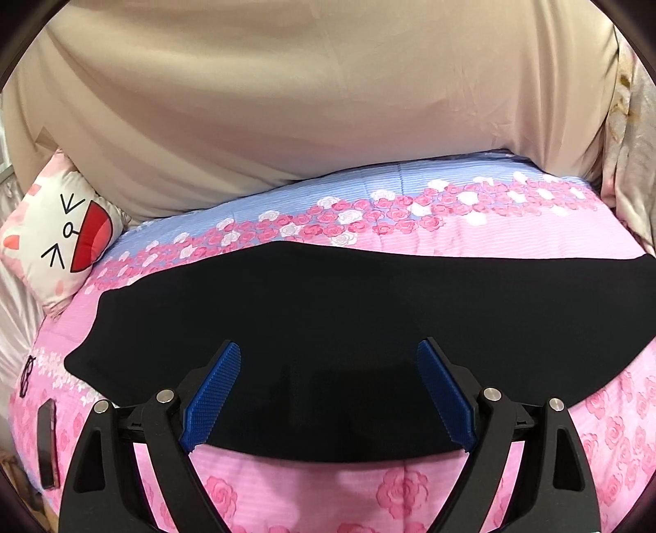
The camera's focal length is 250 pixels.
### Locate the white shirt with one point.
I can't tell, because I don't see any white shirt.

### Find a beige fabric backdrop and give the pixel.
(308,102)

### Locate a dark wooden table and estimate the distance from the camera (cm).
I don't see the dark wooden table anywhere in the frame.

### Estimate the camera's range to the spot at (253,160). Use a full sentence.
The spot at (253,160) lies at roughly 39.6 cm from the camera.

### Of the spot at (283,252) and the spot at (428,178), is the latter farther from the camera? (Y/N)
Y

